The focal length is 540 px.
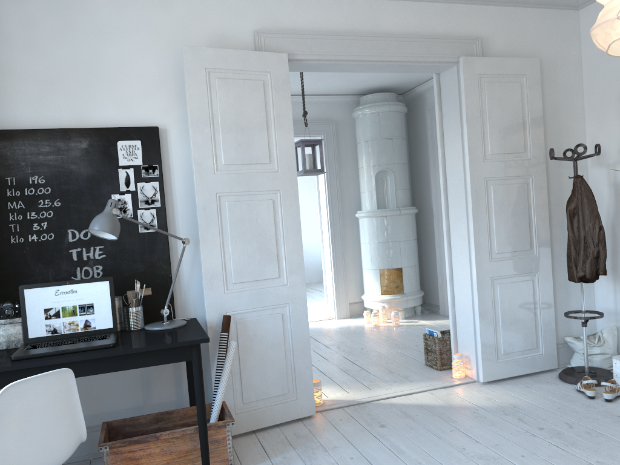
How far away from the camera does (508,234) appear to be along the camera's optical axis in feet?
12.8

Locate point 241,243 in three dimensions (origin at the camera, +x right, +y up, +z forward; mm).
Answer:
(-414, -8, 3267)

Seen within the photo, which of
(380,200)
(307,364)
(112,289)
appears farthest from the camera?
(380,200)

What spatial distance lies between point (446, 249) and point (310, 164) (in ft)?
4.99

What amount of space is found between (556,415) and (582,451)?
0.51 meters

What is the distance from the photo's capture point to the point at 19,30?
3.00 metres

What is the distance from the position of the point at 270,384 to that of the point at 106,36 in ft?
7.59

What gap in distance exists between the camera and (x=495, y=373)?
3.90 meters

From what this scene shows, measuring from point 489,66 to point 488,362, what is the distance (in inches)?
84.0

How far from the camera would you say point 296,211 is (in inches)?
135

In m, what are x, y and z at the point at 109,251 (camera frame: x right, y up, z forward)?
(-1.16, -0.05, 3.11)

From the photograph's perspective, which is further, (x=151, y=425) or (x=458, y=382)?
(x=458, y=382)

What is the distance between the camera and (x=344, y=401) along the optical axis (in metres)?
3.73

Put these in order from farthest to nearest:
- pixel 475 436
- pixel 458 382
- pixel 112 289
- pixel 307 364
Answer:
pixel 458 382 → pixel 307 364 → pixel 475 436 → pixel 112 289

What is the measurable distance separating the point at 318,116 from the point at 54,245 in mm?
4322

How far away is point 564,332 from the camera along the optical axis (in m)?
4.19

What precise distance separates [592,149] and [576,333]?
144 centimetres

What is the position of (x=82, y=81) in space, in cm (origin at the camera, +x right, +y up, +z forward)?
(-132, 93, 311)

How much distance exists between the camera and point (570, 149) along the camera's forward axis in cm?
392

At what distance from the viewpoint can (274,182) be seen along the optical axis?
3363mm

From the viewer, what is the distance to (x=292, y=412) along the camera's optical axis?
3.42 metres

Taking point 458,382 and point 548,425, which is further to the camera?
point 458,382

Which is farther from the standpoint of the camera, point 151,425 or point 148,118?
point 148,118
